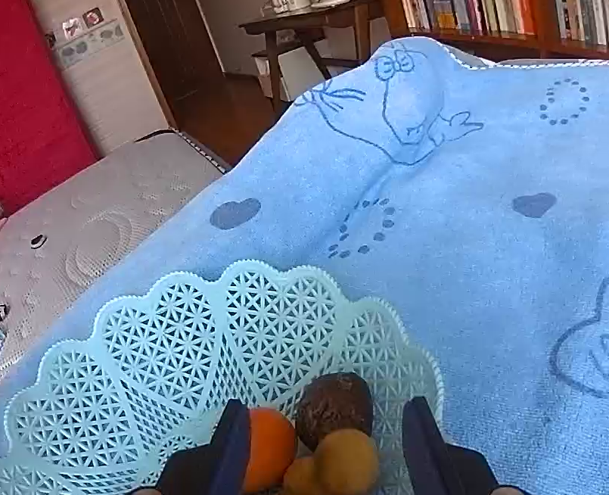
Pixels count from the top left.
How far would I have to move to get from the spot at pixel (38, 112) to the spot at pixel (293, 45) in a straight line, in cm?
180.5cm
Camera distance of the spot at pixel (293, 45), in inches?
114.7in
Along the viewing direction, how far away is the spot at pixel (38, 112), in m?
2.751m
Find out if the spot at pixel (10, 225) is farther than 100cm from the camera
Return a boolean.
true
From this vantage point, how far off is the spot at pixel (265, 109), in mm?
3461mm
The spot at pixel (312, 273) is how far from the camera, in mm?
231mm
